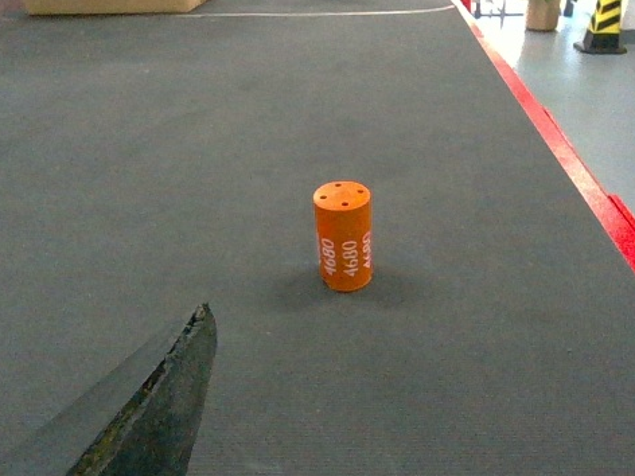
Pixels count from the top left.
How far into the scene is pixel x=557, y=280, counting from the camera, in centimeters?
42.7

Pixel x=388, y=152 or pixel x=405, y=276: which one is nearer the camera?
pixel x=405, y=276

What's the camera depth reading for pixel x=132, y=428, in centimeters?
7.4

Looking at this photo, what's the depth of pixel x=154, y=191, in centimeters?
60.8

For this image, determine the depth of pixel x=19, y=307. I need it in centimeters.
45.0

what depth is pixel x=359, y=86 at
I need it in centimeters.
88.6

